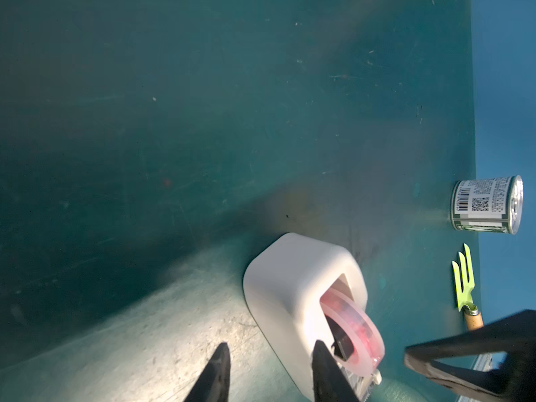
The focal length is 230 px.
Fingertips to the tin can at pixel (x=486, y=208): how far? Report lengths in inches. Leave out the unit.
14.1
lateral delta fingertips to the pink tape roll at pixel (x=354, y=323)
Report lengths in inches. Leave out the unit. Use signs: + is right.
1.6
How far is the pink tape roll at pixel (x=354, y=323) from where the picture was taken? Report lengths in inches. Leave out the unit.
4.4
